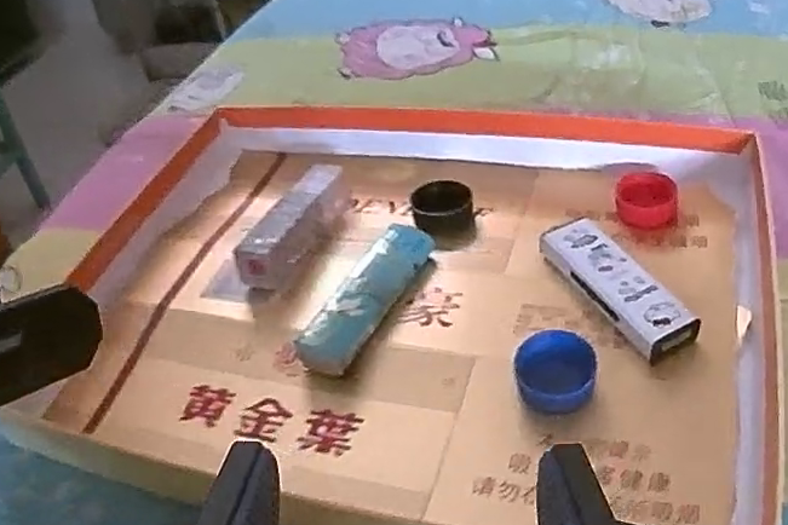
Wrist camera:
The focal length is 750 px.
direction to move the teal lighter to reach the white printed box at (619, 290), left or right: right
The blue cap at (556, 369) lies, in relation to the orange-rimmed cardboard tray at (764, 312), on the left side of it in the image.
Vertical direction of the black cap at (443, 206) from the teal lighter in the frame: up
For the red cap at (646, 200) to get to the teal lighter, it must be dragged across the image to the left.
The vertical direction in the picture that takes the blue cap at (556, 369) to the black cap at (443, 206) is up.
